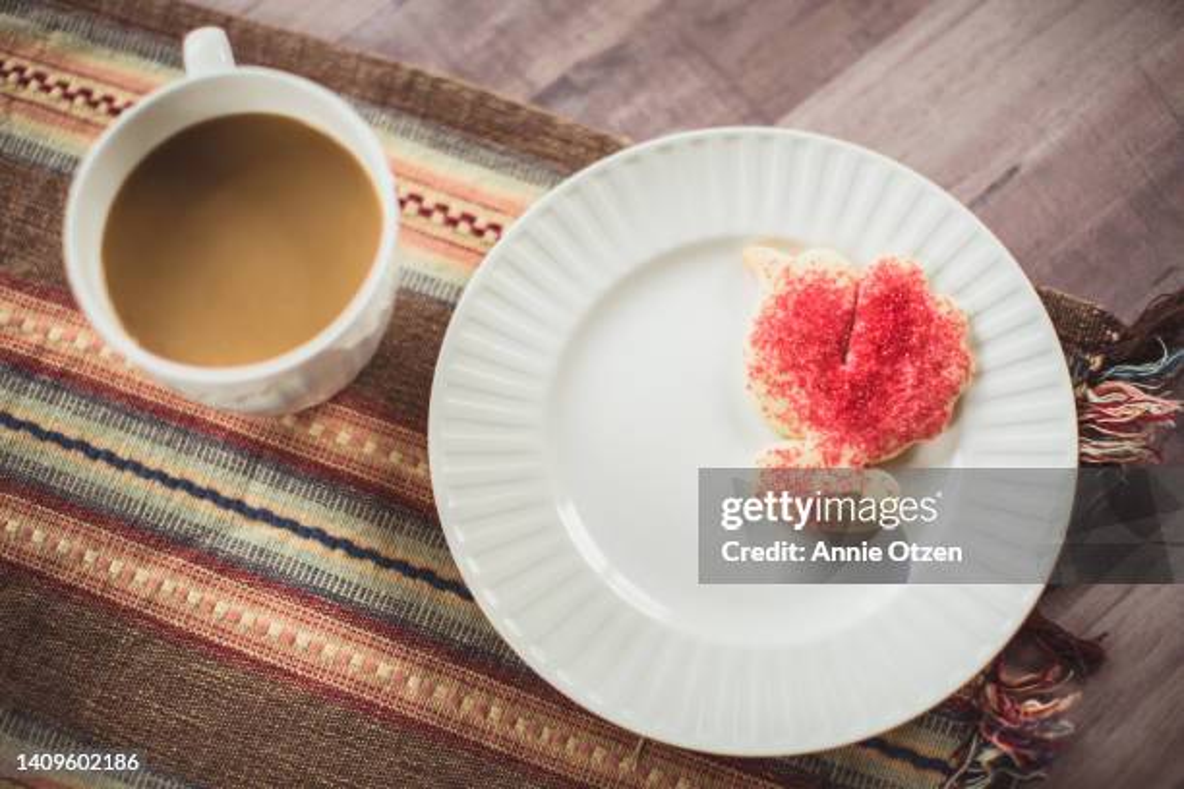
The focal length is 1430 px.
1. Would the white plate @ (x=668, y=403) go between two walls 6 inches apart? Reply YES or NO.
NO
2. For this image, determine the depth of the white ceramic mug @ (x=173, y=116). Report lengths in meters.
0.410 meters
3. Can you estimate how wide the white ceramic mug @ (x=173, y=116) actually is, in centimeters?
9.5 centimeters
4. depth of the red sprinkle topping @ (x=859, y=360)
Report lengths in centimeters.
43.3 centimeters
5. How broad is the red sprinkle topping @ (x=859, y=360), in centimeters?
6.7 centimeters
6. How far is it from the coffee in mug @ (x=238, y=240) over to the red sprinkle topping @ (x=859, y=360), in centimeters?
18.9 centimeters
